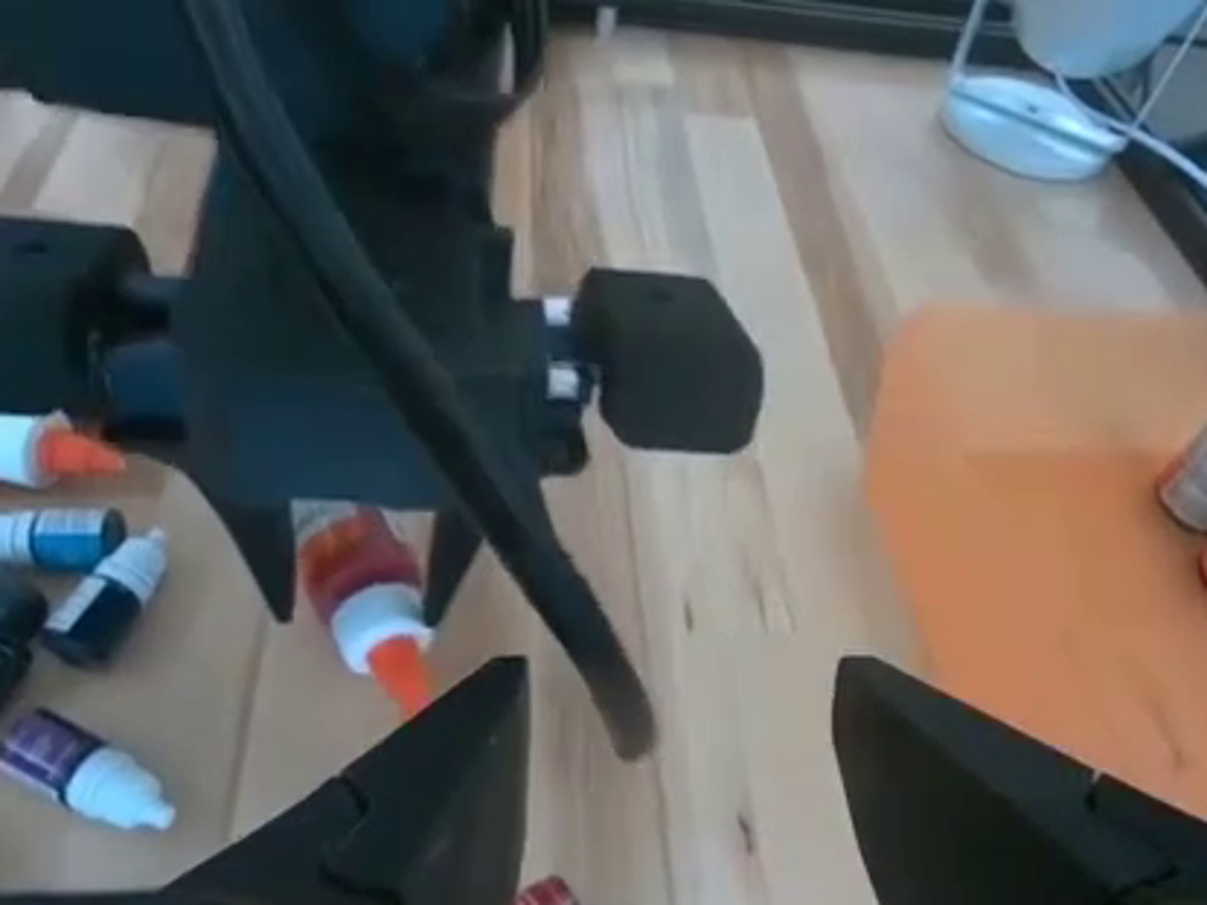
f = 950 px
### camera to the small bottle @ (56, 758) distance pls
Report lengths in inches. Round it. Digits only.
10

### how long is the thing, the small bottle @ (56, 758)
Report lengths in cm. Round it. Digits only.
5

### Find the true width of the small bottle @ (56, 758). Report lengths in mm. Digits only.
17

